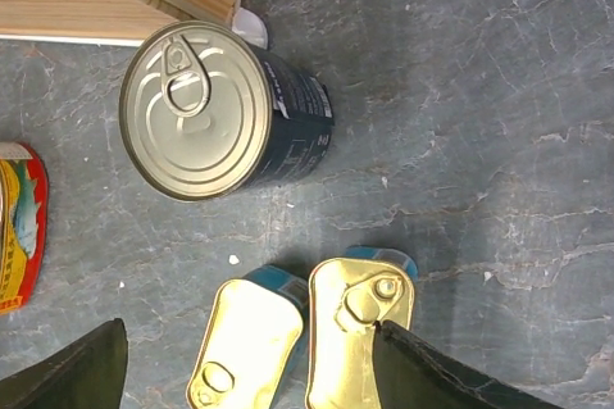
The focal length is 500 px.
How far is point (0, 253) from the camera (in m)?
0.36
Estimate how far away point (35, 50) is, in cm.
36.2
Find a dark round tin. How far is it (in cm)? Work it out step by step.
Position in the image: (215, 108)
Endpoints: (178, 199), (260, 48)
Size in pixels = sqrt((260 - 178)^2 + (199 - 48)^2) = 172 px
Real size ≈ 7.2 cm
Depth = focal length * real size / size in pixels = 500 * 7.2 / 172 = 20.9 cm
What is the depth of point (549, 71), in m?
0.25
